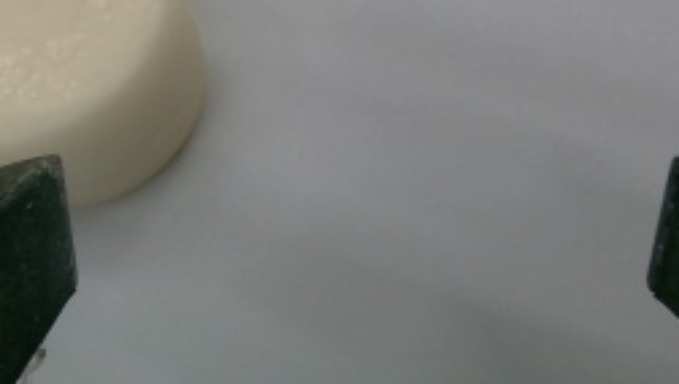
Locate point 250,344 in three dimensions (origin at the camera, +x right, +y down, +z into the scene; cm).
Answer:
(-1.9, 3.2, 12.7)

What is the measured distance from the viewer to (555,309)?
0.129 m

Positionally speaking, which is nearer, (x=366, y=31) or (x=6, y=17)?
(x=6, y=17)

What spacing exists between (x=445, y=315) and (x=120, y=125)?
0.258 feet

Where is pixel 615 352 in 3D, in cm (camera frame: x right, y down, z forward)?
(5.6, 3.3, 12.6)

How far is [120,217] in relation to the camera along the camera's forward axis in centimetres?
13.8

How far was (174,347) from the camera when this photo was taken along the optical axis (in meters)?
0.127

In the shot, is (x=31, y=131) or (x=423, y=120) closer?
(x=31, y=131)

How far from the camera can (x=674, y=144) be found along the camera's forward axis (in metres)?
0.144

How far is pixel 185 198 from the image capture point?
0.140 meters

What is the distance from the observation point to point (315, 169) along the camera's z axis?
143 millimetres

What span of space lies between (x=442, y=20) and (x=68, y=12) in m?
0.095

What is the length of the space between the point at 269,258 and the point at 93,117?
49 millimetres

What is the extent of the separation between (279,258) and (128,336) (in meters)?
0.037

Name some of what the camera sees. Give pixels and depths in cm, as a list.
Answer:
- cream-white round puck (52, 55): 11.4 cm

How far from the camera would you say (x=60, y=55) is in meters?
0.114

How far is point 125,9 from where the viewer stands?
0.119 metres
